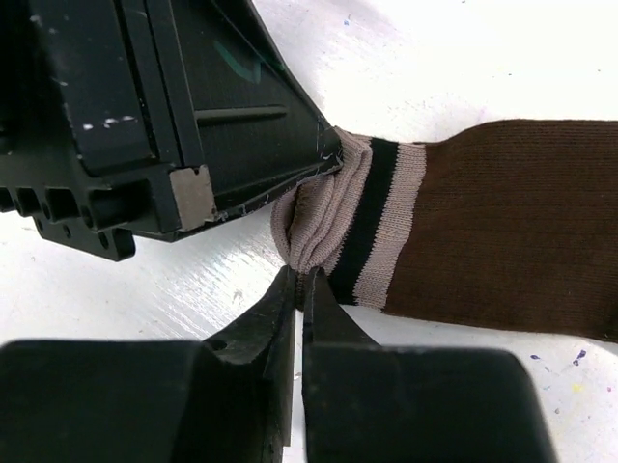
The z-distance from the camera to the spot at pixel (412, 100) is 153 millimetres.
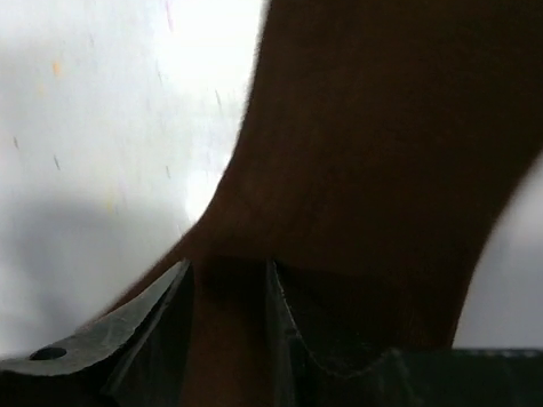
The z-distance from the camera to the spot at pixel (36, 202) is 195 millimetres.
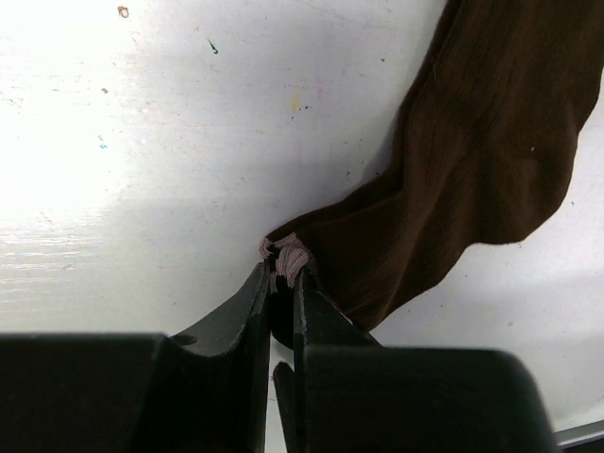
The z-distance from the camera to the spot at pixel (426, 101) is 139 millimetres.
